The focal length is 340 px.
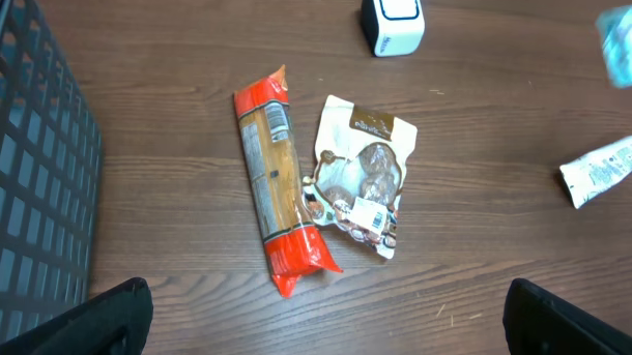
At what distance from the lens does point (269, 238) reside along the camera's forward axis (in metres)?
0.413

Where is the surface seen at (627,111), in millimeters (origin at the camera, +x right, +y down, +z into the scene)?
(632, -134, 662)

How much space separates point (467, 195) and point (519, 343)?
477 mm

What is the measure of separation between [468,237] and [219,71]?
0.460 meters

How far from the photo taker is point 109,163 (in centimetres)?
44.9

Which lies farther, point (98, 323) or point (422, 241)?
point (422, 241)

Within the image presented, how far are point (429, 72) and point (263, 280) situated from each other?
1.526ft

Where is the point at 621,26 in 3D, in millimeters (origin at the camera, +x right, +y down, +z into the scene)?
(302, -150, 324)

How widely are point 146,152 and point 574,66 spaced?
32.90 inches

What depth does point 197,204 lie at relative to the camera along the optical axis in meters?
0.446

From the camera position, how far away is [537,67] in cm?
67.1

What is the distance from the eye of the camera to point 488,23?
701 millimetres

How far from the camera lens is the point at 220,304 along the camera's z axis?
402 mm

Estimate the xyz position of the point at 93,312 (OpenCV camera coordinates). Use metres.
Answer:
(-0.049, 0.030, 0.074)

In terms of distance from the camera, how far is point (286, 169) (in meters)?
0.434

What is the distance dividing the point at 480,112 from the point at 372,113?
0.214 metres

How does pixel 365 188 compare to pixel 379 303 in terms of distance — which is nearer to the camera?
pixel 379 303

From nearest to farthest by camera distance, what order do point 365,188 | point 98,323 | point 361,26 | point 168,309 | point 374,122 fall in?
point 98,323
point 168,309
point 365,188
point 374,122
point 361,26

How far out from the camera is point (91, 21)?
1.757 feet

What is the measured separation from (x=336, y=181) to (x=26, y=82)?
0.337 m

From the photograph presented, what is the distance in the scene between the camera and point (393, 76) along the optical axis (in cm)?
59.5

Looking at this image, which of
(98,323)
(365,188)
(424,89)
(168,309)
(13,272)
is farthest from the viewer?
(424,89)

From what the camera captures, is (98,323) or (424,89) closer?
(98,323)
